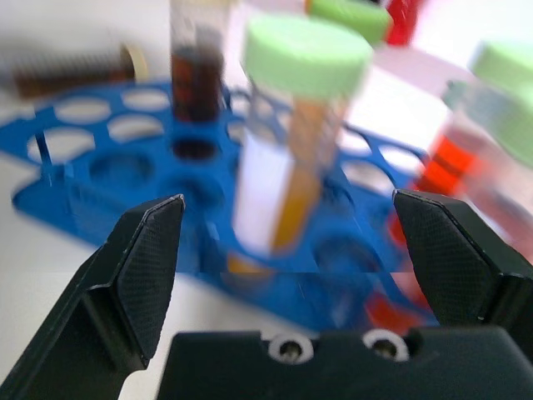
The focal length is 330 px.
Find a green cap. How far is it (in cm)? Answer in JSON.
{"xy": [301, 56], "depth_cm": 8.0}
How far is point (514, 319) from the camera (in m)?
0.063
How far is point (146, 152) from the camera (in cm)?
17.1
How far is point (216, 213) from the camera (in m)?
0.145
